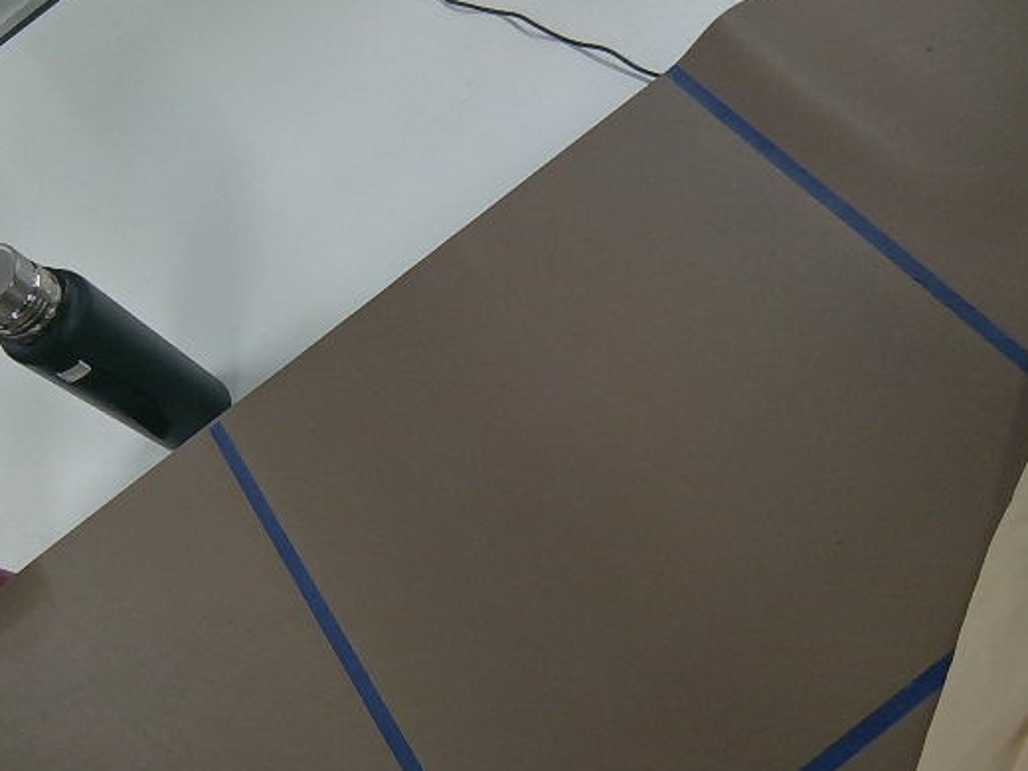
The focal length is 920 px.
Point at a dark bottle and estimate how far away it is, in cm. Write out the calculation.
Pixel: (56, 323)
Opposite edges: (62, 386), (116, 304)
Span in the image = sqrt((116 - 62)**2 + (386 - 304)**2) = 98 px
Actual span ~ 6.6 cm
Depth = focal length * actual span / span in the image = 920 * 6.6 / 98 = 62.0 cm
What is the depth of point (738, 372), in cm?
54.5
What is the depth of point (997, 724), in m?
0.44
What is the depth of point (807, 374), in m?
0.53
